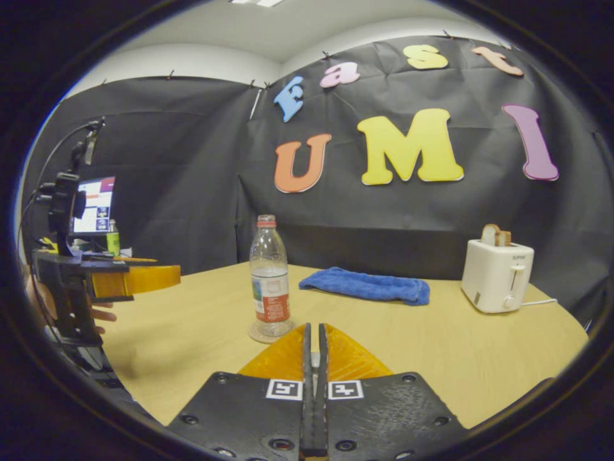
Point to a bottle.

(268, 282)

